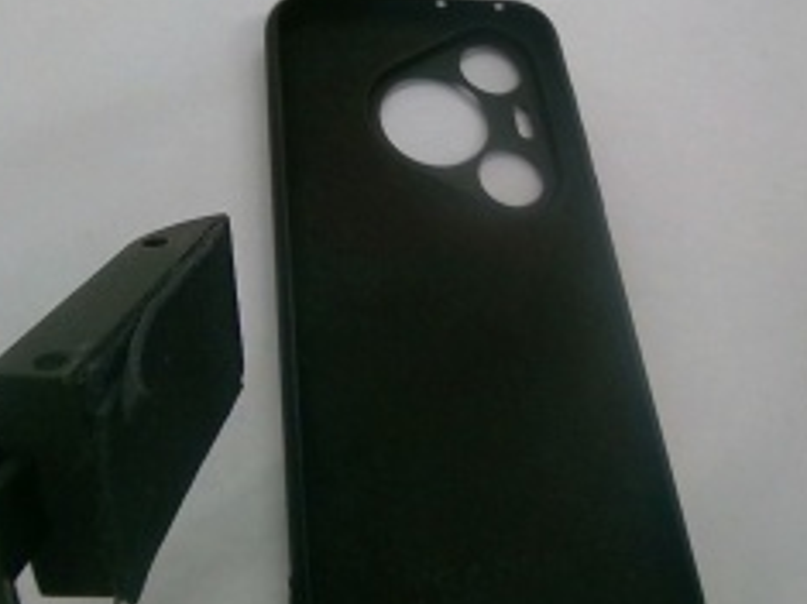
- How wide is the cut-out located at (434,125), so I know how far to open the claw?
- 2.7 centimetres
